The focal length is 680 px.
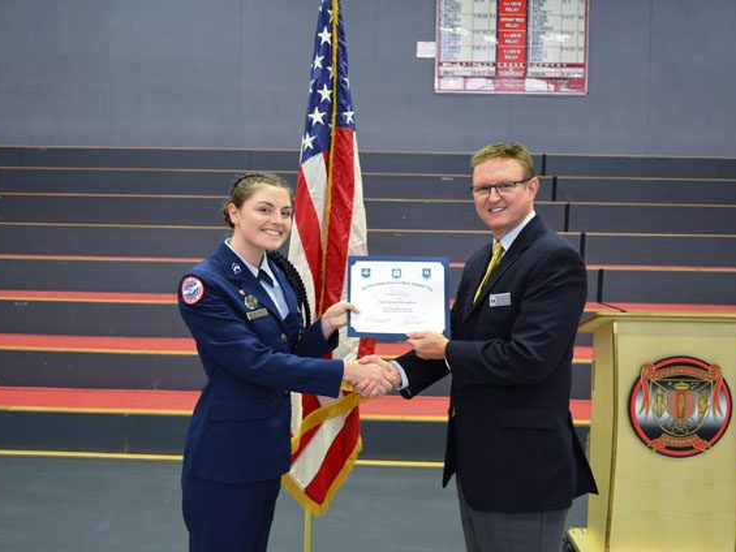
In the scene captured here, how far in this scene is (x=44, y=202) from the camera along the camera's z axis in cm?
523

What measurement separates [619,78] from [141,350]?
5.17m

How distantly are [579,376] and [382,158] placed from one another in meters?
3.10

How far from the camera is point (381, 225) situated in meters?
5.03

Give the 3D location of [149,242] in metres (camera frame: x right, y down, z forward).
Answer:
(-1.57, -0.24, 4.82)

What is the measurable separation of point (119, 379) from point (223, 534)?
8.10ft

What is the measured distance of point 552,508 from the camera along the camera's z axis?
1.45 m

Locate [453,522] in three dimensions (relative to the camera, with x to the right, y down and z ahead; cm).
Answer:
(34, 97, 266)

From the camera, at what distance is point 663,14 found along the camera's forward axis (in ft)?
21.4

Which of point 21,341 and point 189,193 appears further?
point 189,193

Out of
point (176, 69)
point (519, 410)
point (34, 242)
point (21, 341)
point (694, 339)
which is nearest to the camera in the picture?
point (519, 410)

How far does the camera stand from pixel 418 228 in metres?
5.06

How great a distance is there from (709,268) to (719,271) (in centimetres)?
23

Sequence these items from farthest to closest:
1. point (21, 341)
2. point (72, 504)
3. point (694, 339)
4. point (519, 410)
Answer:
point (21, 341)
point (72, 504)
point (694, 339)
point (519, 410)

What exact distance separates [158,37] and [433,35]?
8.72ft

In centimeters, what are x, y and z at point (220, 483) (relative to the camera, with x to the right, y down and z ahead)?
(-33, 46, 150)

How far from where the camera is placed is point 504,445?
4.76 ft

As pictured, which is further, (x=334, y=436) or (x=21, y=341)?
(x=21, y=341)

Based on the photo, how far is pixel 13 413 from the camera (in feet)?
10.8

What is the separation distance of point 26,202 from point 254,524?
4542mm

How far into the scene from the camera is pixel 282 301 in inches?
66.5

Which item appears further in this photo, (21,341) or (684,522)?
(21,341)

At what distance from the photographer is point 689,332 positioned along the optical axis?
85.3 inches
